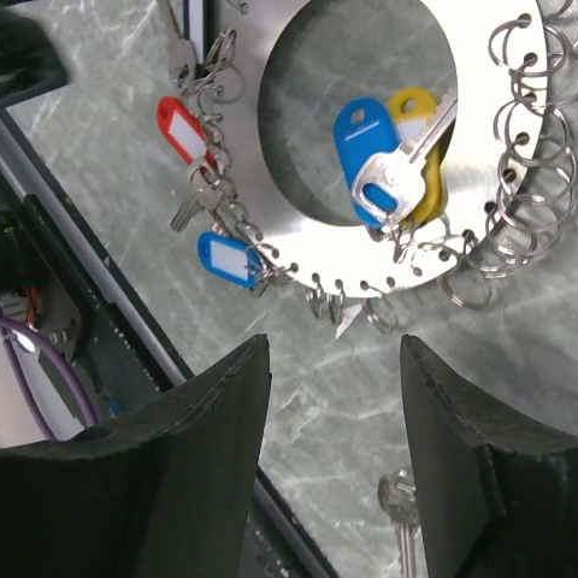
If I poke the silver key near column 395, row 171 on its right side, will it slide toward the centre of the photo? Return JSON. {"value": "yes"}
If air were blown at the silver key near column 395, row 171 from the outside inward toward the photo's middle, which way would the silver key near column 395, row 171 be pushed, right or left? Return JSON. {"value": "left"}
